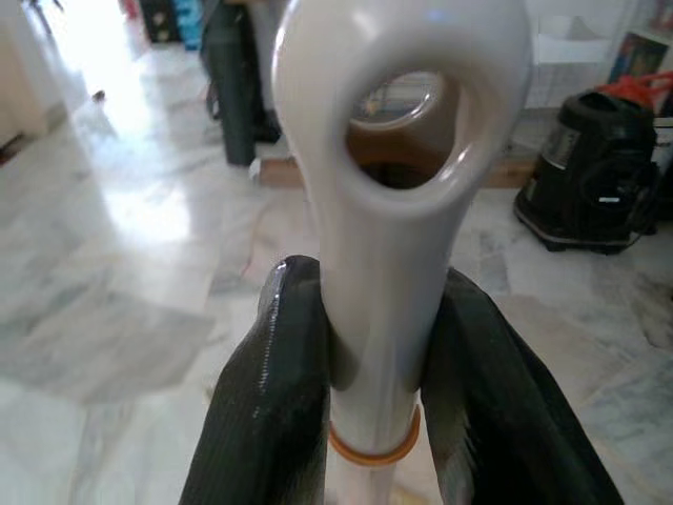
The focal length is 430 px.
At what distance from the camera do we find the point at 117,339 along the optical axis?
3.259ft

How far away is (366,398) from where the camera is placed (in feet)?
0.28

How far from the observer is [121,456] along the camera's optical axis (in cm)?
80.3

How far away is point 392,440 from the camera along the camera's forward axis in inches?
3.95

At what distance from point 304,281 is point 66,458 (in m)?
0.96

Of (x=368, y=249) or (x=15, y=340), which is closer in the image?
(x=368, y=249)

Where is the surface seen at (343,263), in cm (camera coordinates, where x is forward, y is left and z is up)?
(6.4, 0.0, -0.2)

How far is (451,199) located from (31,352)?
1171 millimetres

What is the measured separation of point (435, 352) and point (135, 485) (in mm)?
889

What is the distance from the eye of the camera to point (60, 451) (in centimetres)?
80.7

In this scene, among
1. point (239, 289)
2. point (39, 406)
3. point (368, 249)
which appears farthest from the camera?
point (239, 289)

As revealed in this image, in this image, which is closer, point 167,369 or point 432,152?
point 432,152

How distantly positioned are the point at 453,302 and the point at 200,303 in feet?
3.56

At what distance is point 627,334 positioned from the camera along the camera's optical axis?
1028 millimetres

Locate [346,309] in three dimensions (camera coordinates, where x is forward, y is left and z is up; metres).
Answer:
(0.070, -0.001, -0.010)

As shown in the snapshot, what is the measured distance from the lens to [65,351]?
0.96 m

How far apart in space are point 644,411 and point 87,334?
1.22m

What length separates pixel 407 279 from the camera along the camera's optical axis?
0.06 meters

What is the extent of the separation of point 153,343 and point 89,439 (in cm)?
22.5

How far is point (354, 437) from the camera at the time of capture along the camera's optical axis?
97mm

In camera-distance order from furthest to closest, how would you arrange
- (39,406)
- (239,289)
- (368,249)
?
1. (239,289)
2. (39,406)
3. (368,249)

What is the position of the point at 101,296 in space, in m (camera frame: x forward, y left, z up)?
(1.103, 0.620, -0.117)

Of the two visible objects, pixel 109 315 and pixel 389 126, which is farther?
pixel 109 315
